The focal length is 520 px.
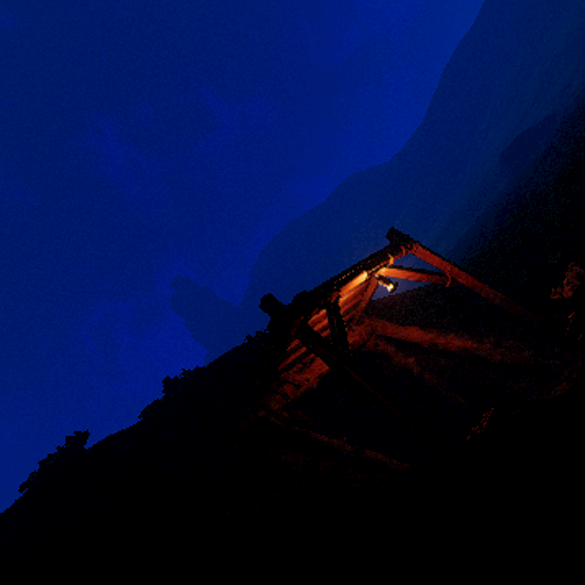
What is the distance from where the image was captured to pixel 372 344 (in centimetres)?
1240

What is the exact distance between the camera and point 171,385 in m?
15.8

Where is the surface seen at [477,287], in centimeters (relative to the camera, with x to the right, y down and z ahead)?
(399, -5, 1123)

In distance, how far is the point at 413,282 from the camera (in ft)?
252

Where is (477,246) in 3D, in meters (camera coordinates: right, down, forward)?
(12.48, -2.91, 35.33)

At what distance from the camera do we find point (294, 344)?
9810mm

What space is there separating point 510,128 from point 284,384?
242 ft

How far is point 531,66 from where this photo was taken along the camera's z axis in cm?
7897

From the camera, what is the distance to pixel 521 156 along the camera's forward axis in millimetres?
52933

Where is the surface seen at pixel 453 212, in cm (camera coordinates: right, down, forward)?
(2248, -1082, 7385)

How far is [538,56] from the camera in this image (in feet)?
255

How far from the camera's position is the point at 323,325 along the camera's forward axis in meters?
10.7

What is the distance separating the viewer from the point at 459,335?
1198 cm
